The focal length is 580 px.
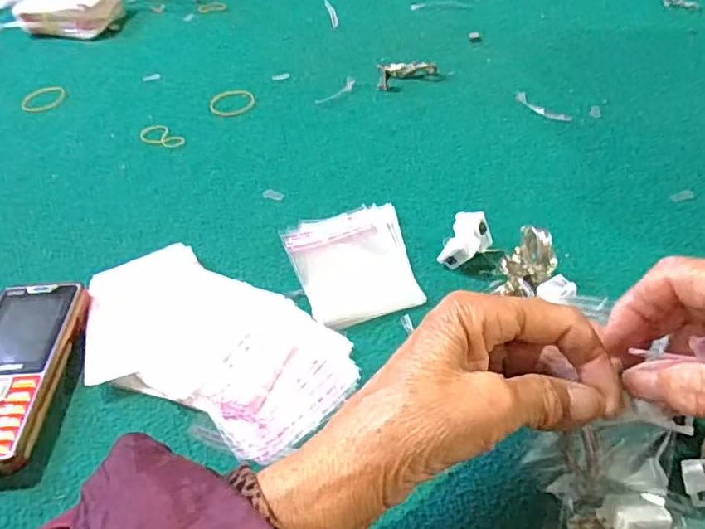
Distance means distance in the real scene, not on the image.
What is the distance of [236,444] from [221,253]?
15.4cm

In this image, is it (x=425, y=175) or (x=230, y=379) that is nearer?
(x=230, y=379)

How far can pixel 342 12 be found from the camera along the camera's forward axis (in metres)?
0.684

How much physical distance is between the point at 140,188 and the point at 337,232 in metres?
0.181

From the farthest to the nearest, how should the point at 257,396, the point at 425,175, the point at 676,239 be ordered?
1. the point at 425,175
2. the point at 676,239
3. the point at 257,396

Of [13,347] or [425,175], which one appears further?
[425,175]

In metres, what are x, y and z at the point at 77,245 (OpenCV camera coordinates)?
(-0.208, -0.015, 0.441)

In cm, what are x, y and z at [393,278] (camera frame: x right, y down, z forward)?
(2.7, 0.9, 38.9)

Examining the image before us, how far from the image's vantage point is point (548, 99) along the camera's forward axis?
0.526 meters

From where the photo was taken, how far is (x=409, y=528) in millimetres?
278

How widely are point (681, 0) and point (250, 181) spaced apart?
51.3 cm

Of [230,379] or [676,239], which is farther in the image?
[676,239]

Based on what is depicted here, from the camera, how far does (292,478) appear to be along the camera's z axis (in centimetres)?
21.3

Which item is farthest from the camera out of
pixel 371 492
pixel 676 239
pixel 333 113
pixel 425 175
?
pixel 333 113

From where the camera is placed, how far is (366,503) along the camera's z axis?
212mm

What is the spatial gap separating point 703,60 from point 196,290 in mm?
509

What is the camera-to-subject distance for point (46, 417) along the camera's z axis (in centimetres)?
32.8

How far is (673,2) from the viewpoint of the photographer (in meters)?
0.630

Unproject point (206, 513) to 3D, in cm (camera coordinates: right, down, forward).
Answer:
(-5.1, 8.8, 20.5)

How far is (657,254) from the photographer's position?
0.386 meters

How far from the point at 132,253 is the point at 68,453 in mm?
157

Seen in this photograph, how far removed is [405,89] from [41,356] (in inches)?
15.12

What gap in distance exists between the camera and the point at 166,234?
0.440 meters
